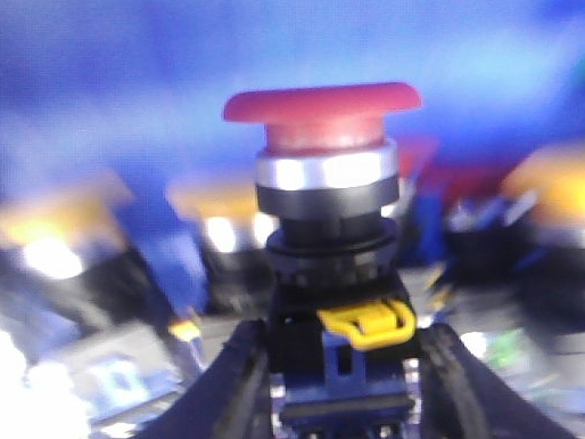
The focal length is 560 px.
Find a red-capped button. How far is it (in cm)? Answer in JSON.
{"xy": [320, 120], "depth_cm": 10.1}
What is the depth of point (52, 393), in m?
0.166
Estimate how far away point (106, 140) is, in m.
0.167
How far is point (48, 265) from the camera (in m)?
0.149
